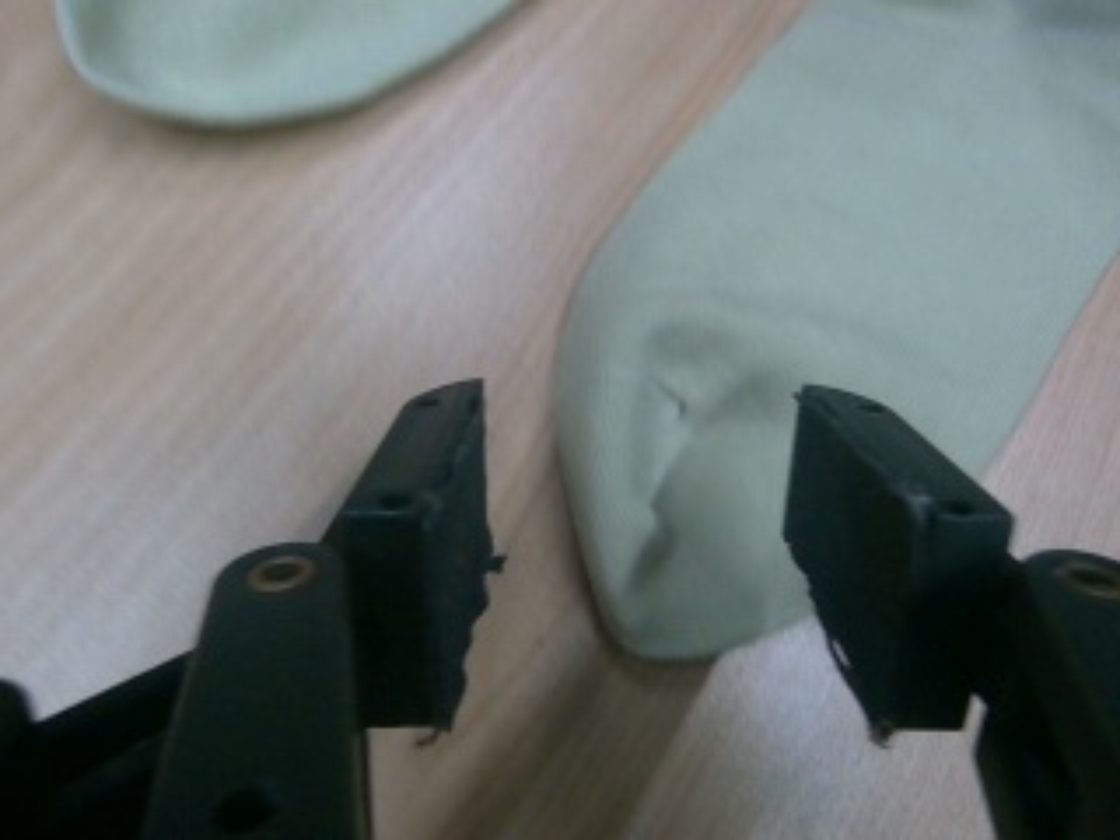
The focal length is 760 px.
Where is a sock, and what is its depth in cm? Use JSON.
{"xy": [866, 239], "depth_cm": 14.2}
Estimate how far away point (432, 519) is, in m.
0.072
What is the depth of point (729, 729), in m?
0.112
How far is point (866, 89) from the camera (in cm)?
15.5
